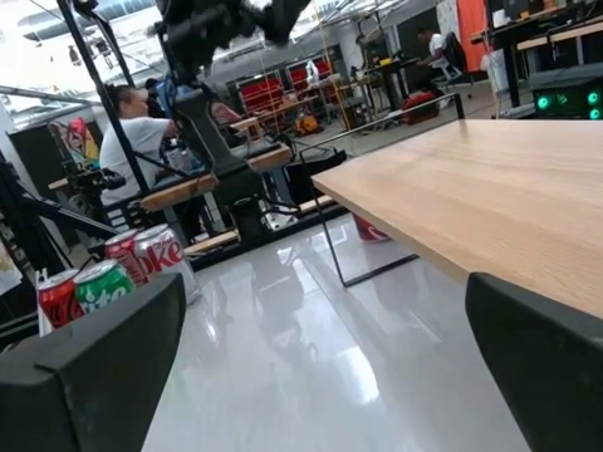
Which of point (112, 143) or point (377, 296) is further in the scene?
point (112, 143)

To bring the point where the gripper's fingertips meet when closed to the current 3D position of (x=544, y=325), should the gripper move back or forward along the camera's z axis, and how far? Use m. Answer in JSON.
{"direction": "back", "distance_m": 0.028}

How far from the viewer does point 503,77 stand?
4.150 m

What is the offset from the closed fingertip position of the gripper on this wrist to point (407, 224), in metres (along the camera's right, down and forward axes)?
(0.062, -0.020, 0.161)

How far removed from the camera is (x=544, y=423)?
82mm

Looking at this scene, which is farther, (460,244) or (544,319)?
(460,244)

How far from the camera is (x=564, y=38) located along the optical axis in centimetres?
322.9

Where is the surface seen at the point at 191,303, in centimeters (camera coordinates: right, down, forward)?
(-17.5, 12.2, 64.0)

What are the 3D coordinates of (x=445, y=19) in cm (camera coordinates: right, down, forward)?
(156.8, -225.9, 444.5)

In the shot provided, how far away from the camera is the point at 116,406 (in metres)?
0.072

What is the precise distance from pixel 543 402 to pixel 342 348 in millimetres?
341

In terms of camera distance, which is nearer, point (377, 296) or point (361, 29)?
point (377, 296)

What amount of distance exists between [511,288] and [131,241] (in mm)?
609

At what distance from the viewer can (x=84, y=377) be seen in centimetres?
6.2

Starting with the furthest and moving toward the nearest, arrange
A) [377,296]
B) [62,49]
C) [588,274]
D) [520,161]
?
[62,49] → [377,296] → [520,161] → [588,274]

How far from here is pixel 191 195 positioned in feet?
6.673

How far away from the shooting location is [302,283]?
581mm

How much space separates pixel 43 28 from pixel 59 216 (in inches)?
181.64

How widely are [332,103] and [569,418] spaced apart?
4687 millimetres

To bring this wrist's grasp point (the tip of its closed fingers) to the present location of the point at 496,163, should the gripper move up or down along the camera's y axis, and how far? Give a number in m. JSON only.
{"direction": "up", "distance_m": 0.067}

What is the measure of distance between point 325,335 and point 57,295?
344 mm

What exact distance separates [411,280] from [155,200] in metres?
1.732

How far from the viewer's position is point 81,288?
48.1 cm

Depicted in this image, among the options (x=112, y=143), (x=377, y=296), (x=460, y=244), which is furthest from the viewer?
(x=112, y=143)

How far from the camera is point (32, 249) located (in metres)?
0.703

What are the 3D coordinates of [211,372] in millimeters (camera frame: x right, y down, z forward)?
(-100, 162, 448)

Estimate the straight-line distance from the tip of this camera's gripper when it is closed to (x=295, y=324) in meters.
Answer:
0.386
